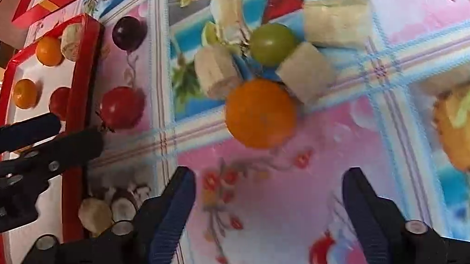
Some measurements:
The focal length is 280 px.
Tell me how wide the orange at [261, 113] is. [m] 0.037 m
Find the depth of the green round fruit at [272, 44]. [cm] 15.3 cm
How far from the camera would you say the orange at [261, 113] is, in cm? 13.4 cm
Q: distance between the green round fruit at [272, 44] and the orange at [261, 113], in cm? 4.2 cm
